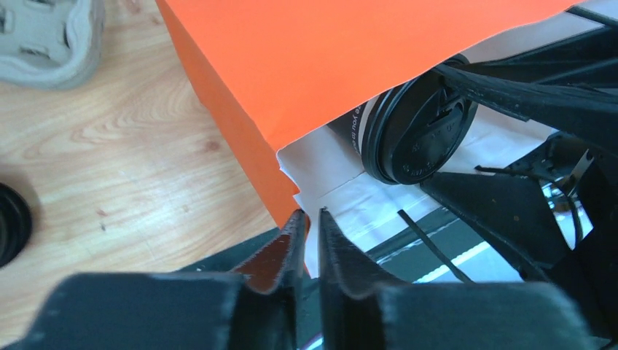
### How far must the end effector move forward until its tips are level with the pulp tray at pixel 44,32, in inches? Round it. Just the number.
7

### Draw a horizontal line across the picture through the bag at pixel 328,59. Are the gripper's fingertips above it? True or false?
False.

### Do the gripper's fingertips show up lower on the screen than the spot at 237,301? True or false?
False.

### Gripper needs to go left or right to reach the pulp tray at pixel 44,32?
left

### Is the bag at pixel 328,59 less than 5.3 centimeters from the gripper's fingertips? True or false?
False.

